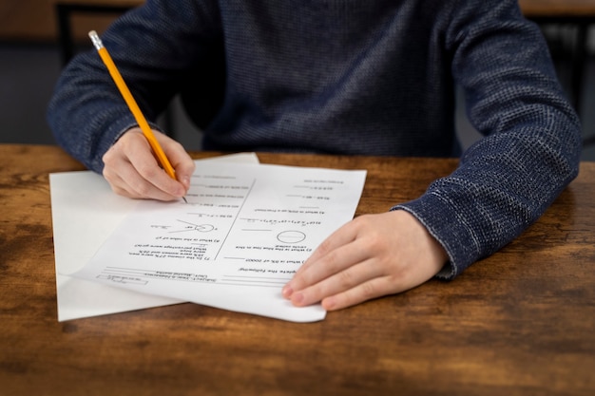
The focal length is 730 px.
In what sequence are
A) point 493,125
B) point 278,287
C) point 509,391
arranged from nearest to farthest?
point 509,391 → point 278,287 → point 493,125

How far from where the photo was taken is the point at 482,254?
2.48 ft

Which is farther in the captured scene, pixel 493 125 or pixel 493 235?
pixel 493 125

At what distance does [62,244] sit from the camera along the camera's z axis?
2.66 feet

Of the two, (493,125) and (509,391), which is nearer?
(509,391)

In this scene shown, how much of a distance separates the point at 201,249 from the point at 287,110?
1.53ft

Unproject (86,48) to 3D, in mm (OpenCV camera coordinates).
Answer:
(-1097, -777, 3779)

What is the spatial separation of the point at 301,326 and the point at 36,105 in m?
2.87

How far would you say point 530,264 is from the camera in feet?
2.47

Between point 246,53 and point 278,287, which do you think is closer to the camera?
point 278,287

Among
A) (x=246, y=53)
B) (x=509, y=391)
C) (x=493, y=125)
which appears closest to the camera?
(x=509, y=391)

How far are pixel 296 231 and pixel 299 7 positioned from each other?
0.45m

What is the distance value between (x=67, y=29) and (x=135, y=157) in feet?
4.33

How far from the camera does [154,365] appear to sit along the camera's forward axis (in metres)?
0.60

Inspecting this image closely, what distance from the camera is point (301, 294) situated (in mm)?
681

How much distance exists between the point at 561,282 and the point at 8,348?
522 millimetres

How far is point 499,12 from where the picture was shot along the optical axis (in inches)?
40.4

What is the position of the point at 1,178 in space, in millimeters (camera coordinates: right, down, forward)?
(-407, -27, 998)

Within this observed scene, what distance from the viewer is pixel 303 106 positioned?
1188mm

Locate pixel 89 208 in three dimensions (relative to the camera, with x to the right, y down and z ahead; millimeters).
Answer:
(-257, 13, 899)

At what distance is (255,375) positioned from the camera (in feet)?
1.94

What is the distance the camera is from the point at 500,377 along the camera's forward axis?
23.0 inches

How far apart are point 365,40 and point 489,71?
22 cm
